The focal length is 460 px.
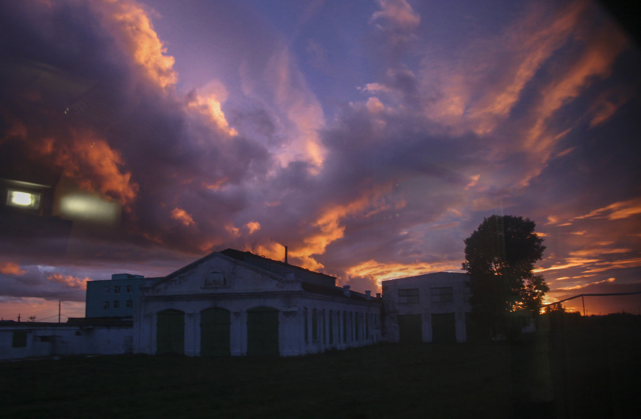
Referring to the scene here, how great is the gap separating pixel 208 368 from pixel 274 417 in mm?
13756

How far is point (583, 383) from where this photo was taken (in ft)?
39.1

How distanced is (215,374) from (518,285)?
3363cm

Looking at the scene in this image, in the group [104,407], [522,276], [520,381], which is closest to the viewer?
[104,407]

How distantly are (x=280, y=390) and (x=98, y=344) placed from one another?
1252 inches

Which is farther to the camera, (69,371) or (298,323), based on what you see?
(298,323)

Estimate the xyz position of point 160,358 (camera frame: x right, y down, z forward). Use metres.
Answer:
(-10.88, 10.11, 31.03)

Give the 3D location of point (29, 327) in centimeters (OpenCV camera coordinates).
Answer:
(-2320, 944, 3641)

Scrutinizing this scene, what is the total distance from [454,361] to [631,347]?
48.8 ft

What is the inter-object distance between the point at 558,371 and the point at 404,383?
692 cm

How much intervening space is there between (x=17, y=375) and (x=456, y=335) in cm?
3922

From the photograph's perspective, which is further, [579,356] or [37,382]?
[37,382]

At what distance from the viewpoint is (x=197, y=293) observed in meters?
34.2

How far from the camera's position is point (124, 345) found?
37.8 meters

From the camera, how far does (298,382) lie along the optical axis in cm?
1686

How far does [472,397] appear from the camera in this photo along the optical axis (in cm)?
1270

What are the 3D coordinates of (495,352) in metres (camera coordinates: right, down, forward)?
(11.71, 9.60, 30.55)

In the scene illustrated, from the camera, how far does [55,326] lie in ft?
127

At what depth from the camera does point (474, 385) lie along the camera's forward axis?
15.0 meters

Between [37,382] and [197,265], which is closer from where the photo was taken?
[37,382]

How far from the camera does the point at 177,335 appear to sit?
3434 centimetres

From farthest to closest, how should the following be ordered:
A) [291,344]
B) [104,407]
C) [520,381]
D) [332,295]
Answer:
[332,295] → [291,344] → [520,381] → [104,407]

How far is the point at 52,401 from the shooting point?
13500mm
